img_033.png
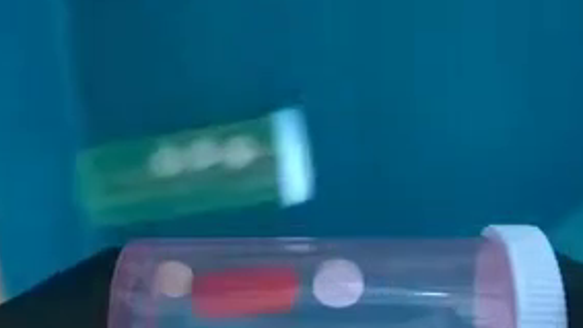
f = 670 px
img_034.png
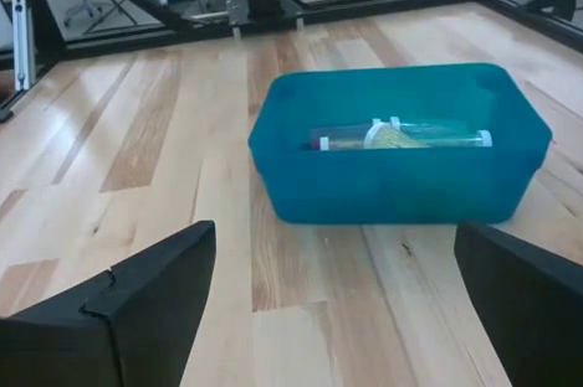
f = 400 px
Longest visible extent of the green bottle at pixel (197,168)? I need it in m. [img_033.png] around 0.065 meters
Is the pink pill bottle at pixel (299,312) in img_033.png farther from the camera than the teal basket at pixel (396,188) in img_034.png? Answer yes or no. no
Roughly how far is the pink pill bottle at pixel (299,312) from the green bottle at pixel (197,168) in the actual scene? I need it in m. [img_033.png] around 0.097 meters
